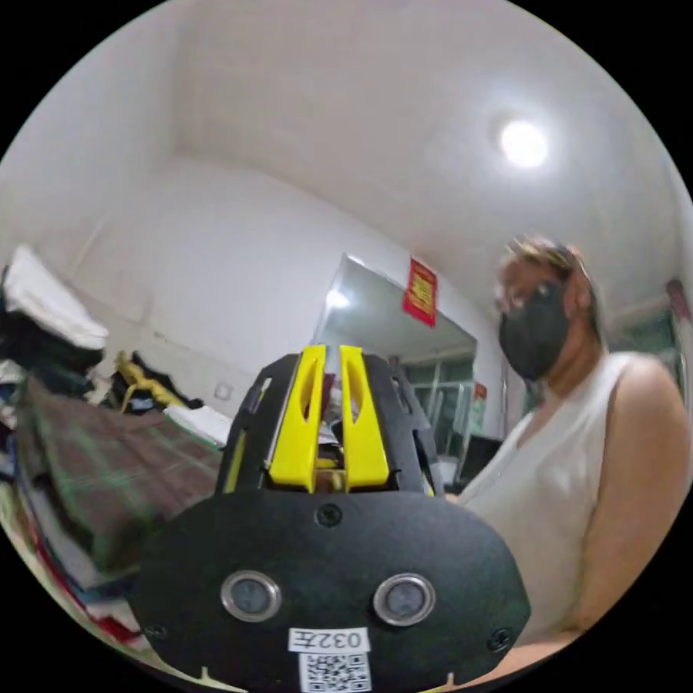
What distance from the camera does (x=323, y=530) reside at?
0.042 metres

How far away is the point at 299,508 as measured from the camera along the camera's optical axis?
0.047 metres

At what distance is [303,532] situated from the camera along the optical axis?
0.042m

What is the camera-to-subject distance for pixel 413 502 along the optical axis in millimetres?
49

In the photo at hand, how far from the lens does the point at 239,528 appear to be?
40 mm

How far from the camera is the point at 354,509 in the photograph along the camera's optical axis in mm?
47

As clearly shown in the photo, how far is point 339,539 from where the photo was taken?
40mm

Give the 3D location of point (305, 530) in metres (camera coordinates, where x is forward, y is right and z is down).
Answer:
(0.042, -0.010, 0.046)

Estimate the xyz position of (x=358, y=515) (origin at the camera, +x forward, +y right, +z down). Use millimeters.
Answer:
(46, 4, 44)

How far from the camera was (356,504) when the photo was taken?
0.159 ft

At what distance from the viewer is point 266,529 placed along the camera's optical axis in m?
0.041
